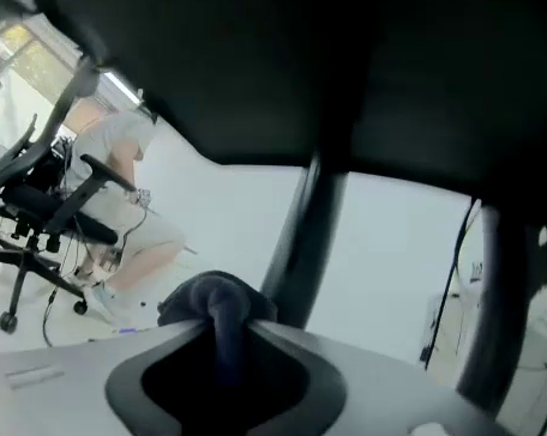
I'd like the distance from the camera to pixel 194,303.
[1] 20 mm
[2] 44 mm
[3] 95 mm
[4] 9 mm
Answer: [3]
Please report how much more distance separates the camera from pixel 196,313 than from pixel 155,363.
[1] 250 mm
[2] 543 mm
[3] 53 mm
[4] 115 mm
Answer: [3]
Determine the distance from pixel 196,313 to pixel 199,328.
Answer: 21 mm.
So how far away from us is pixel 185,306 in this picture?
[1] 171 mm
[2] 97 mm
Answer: [2]
